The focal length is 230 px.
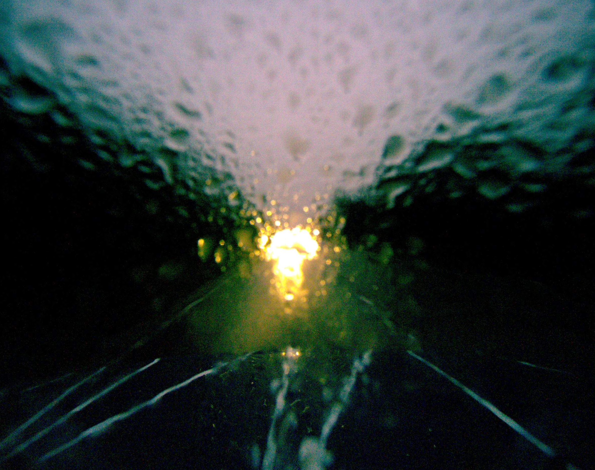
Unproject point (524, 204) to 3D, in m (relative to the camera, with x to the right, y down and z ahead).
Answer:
(11.49, -1.55, 11.79)

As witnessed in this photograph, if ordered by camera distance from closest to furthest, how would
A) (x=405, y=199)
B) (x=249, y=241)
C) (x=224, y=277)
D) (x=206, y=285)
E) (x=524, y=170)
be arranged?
1. (x=206, y=285)
2. (x=224, y=277)
3. (x=524, y=170)
4. (x=405, y=199)
5. (x=249, y=241)

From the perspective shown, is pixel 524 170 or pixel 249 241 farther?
pixel 249 241

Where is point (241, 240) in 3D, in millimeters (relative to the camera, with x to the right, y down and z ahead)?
(-11326, 1193, 44952)

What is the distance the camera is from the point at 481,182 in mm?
13545

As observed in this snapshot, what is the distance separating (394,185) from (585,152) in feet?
57.9

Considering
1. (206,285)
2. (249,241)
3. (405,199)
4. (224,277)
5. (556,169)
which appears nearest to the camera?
(206,285)

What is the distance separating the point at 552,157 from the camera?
1001cm

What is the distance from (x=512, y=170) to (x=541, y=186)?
153cm

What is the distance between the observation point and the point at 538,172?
35.2 feet

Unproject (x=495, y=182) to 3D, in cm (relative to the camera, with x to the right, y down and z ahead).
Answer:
(1022, -272, 1198)

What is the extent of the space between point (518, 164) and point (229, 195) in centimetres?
5908

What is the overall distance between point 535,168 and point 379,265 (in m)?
9.84

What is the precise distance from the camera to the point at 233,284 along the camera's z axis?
25.5 ft

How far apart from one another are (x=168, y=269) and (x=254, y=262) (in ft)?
26.1

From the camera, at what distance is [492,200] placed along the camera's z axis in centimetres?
1478

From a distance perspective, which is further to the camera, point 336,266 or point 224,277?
point 336,266

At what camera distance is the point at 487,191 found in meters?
13.5

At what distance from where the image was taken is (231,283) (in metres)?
7.85

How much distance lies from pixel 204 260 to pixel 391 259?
66.5 ft

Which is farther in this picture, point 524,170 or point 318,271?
point 524,170

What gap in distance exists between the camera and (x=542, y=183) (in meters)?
12.8

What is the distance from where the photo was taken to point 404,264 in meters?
10.9
